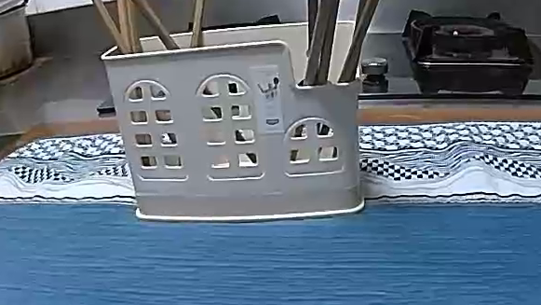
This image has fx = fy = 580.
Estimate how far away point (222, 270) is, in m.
0.402
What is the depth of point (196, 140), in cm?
43.2
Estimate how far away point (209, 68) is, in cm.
39.9
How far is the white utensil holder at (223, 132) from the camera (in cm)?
45.6
